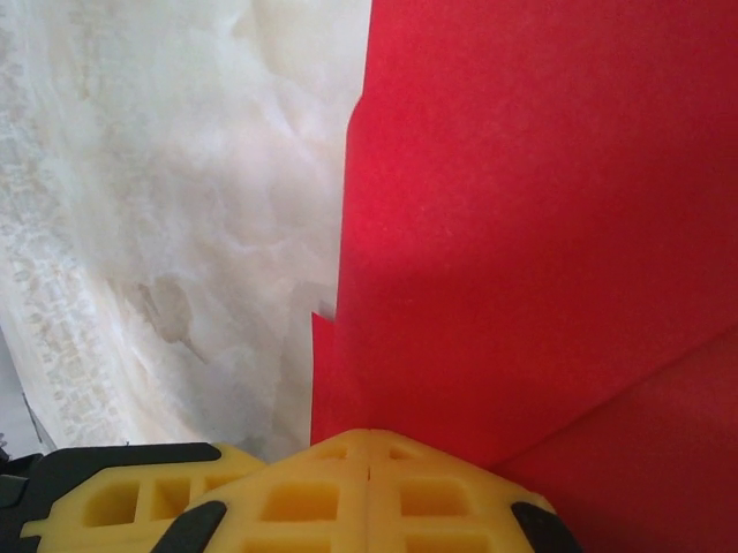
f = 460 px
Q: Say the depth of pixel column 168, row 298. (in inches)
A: Roughly 5.8 in from the viewpoint.
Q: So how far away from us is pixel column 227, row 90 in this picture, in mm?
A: Roughly 94 mm.
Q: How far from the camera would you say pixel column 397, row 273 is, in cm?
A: Its depth is about 7.6 cm.
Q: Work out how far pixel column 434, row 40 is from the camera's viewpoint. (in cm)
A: Roughly 6.0 cm from the viewpoint.
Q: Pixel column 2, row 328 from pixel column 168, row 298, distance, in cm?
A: 49.7 cm or so.
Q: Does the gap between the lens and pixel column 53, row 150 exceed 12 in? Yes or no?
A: No.
